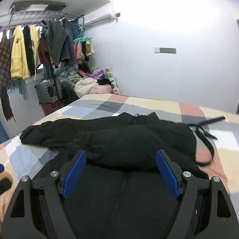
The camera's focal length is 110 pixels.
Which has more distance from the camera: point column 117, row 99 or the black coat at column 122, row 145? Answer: point column 117, row 99
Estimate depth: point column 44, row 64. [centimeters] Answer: 132.6 centimeters
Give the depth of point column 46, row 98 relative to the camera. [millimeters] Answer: 1676 millimeters
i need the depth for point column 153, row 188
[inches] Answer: 9.7 inches
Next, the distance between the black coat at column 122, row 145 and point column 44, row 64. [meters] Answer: 1.804 meters
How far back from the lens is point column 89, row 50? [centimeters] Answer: 163.0 centimeters
